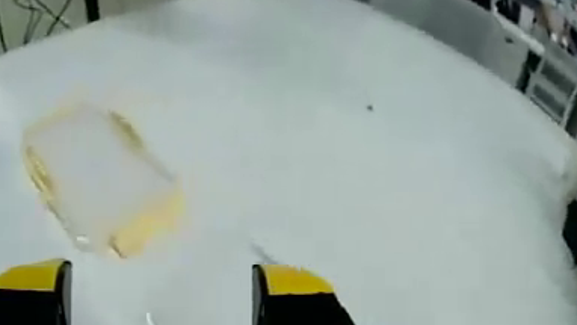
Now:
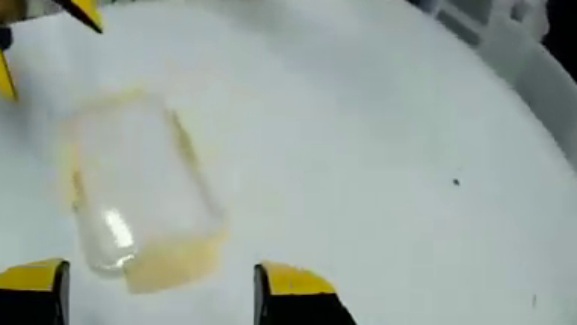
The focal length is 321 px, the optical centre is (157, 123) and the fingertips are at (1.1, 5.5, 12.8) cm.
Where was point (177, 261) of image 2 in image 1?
[146, 223]
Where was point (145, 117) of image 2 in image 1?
[89, 121]
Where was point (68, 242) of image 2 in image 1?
[53, 234]
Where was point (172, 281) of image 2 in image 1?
[147, 241]
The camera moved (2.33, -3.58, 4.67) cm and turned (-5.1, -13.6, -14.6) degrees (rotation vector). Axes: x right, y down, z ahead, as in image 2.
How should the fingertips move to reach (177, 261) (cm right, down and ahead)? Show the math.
Same point in image 1: (146, 223)
Lens distortion: too large to triangulate
Estimated depth ≈ 20.7 cm
Right of the camera ≈ 1.3 cm
Down from the camera ≈ 9.5 cm
From the fingertips = (right, down, depth) - fingertips = (1.3, 9.5, 20.7) - (1.1, 5.5, 12.8) = (0.2, 4.0, 7.9) cm
Between the fingers? no
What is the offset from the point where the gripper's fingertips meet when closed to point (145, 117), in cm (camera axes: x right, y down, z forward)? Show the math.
Same point in image 1: (89, 121)
Lens distortion: small
Without the rotation = (89, 121) rotated by (5.1, 13.6, 14.6) degrees = (172, 86)
Disparity in y = 86 - 117 = -31 px
Pixels from centre = 86 - 123 = -37 px
Depth = (focal length * move down - pixels from centre * move ahead) / disparity = (321 * (-3.58) - (-37) * 4.67) / (-31) = (-1149.18 - (-172.79)) / (-31) = -976.39 / (-31) = 31.5 cm
Right of the camera = (x - centre x) * depth / focal length = (145 - 157) * 31.5 / 321 = -1.2 cm
Down from the camera = (y - centre y) * depth / focal length = (117 - 123) * 31.5 / 321 = -0.6 cm
From the fingertips = (right, down, depth) - fingertips = (-1.2, -0.6, 31.5) - (1.1, 5.5, 12.8) = (-2.3, -6.1, 18.7) cm
Between the fingers? no
